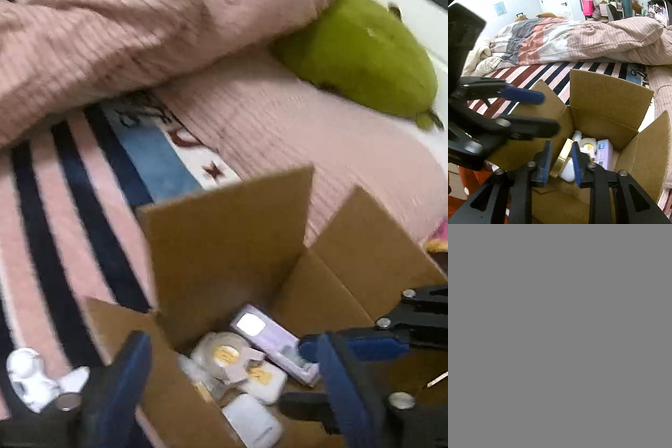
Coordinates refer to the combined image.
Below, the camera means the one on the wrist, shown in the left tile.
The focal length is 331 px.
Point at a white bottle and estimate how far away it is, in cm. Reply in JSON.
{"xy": [252, 418], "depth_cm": 24.6}
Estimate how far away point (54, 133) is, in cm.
41.1
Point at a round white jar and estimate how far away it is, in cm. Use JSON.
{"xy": [226, 353], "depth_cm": 27.2}
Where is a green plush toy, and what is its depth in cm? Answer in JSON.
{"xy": [360, 59], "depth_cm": 46.8}
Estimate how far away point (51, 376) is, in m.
0.236
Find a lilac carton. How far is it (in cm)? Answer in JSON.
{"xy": [274, 338], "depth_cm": 27.4}
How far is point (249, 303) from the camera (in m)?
0.286
